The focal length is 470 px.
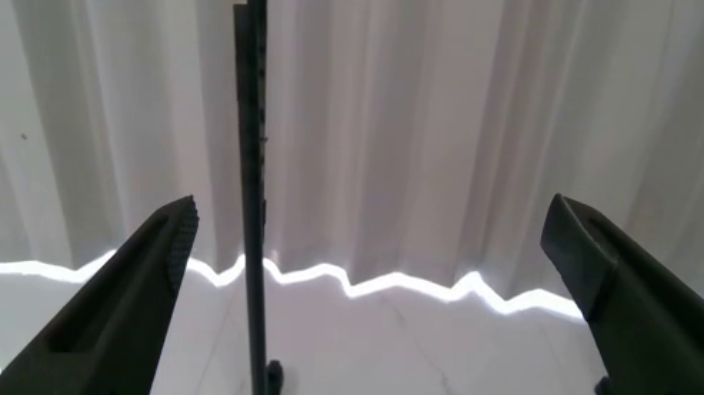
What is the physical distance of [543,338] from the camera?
3.660ft

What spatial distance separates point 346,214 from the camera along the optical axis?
1.09 meters

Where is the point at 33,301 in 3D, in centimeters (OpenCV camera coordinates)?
(-72.6, 23.7, 101.3)

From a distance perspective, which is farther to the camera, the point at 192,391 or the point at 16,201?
the point at 16,201

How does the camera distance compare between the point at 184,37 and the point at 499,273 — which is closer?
the point at 184,37

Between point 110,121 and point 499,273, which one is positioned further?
point 499,273

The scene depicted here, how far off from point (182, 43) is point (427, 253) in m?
0.72

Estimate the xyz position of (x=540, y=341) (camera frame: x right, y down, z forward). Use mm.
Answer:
(448, 345, 1106)

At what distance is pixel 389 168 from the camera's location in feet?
3.43

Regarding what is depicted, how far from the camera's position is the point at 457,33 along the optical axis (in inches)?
36.10

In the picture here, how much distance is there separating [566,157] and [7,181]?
4.110 feet

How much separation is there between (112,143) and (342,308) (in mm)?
654

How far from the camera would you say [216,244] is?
1.11 meters

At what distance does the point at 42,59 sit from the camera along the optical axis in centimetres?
91.7

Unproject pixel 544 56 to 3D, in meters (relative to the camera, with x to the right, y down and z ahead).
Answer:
(0.377, -0.276, 0.941)

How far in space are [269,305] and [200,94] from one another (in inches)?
20.35

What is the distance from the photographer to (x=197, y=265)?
1.14 meters

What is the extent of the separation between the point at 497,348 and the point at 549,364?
11.4 centimetres

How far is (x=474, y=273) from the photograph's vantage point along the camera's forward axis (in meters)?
1.20

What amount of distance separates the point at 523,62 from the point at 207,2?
62.3 cm

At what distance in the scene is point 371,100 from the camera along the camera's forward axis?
97.3 centimetres
